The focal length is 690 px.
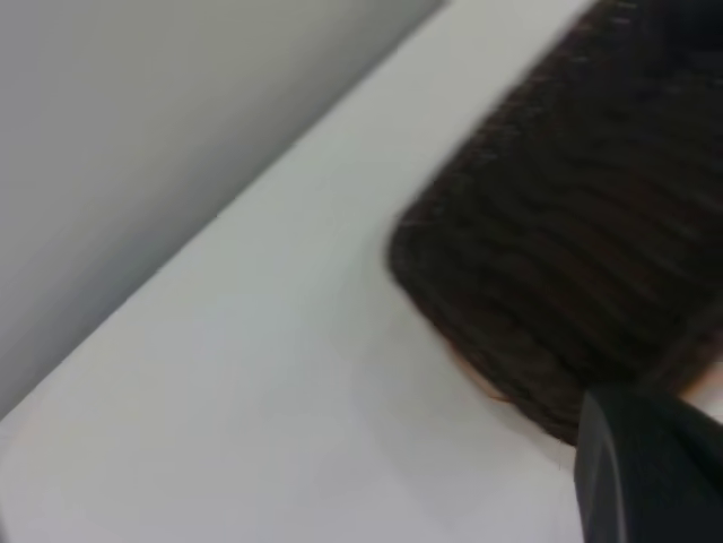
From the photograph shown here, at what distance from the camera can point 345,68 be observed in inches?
30.85

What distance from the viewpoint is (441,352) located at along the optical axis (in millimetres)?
569

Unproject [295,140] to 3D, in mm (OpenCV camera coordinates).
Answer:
(-85, -160, 799)

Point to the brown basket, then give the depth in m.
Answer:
(542, 272), 0.498 m

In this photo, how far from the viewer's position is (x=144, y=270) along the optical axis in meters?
0.780

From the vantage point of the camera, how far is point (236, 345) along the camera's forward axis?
65.3 centimetres

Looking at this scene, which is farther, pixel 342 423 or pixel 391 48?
pixel 391 48

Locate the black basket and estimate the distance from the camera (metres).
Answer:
[564,260], 0.495 metres

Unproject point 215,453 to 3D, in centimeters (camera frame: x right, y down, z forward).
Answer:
(-13.6, 15.4, 61.5)

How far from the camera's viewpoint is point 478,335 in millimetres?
422

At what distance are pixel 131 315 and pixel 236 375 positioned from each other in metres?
0.156

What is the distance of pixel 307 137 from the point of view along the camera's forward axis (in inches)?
28.44

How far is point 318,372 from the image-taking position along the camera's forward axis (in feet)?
1.997

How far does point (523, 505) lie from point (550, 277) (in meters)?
0.164

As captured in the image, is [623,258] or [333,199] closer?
[623,258]

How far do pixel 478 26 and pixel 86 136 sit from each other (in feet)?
1.271

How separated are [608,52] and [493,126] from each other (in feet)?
0.366

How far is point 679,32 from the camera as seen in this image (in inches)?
20.41

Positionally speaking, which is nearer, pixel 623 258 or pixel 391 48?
pixel 623 258
